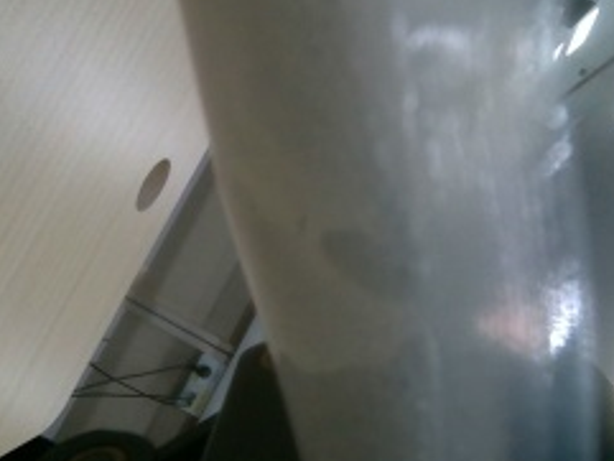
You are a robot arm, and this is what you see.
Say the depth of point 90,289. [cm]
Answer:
about 47.1 cm
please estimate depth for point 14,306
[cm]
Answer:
about 36.2 cm
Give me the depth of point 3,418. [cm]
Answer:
about 44.9 cm
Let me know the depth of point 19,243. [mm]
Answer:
about 328 mm
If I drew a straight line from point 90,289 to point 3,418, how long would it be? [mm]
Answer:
about 120 mm
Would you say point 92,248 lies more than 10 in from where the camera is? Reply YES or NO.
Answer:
YES
